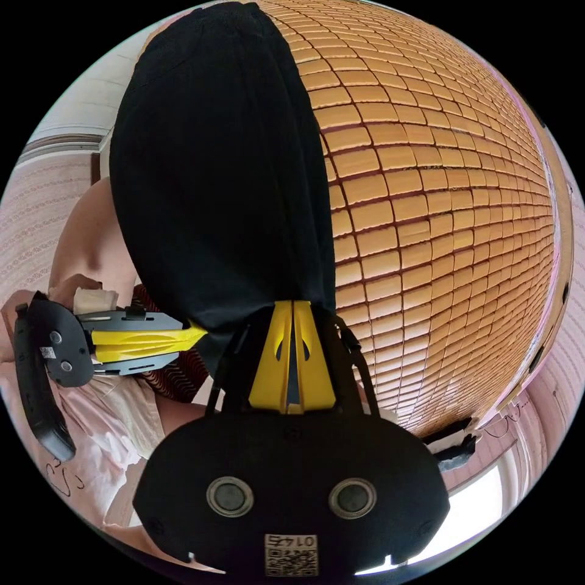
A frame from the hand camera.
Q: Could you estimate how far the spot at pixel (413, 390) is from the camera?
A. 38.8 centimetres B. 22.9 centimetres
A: B
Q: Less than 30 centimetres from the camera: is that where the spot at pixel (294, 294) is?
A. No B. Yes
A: B
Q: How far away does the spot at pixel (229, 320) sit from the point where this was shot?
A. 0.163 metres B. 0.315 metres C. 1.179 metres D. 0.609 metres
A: A
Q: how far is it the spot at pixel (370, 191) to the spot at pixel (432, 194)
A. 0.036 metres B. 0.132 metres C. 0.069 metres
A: C
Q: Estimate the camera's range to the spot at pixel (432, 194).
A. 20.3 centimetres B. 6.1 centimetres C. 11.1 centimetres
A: C
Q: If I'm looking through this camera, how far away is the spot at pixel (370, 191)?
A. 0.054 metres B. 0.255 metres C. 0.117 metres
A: C
